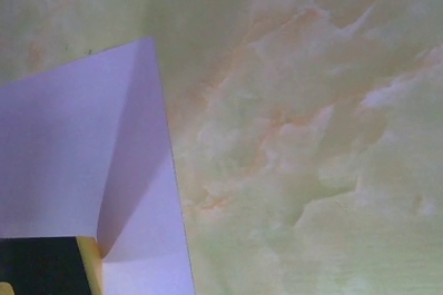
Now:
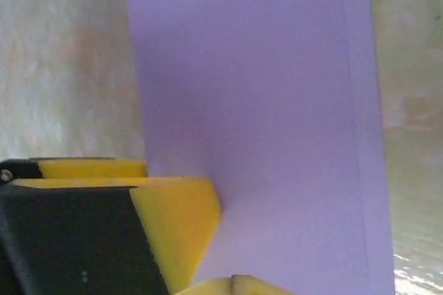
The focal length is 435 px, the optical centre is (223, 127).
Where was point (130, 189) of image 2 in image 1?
moved
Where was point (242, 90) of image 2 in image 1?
[36, 170]
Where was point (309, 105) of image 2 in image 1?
[73, 168]
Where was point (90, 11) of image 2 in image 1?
out of view
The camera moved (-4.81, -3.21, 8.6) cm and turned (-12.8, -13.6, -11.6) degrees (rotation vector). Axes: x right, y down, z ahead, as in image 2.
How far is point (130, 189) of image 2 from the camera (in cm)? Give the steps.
Same point in image 1: it moved, so can't triangulate
Estimated depth: about 12.1 cm
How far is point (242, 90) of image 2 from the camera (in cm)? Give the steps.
Same point in image 1: (36, 170)
Lens distortion: small
Without the rotation = (36, 170) rotated by (12.8, 13.6, 11.6) degrees = (152, 47)
Disparity in x = 152 - 242 = -90 px
Pixels from centre = 152 - 223 = -71 px
Depth = (focal length * move right - pixels from centre * move ahead) / disparity = (435 * (-4.81) - (-71) * 8.6) / (-90) = (-2092.35 - (-610.6)) / (-90) = -1481.75 / (-90) = 16.5 cm
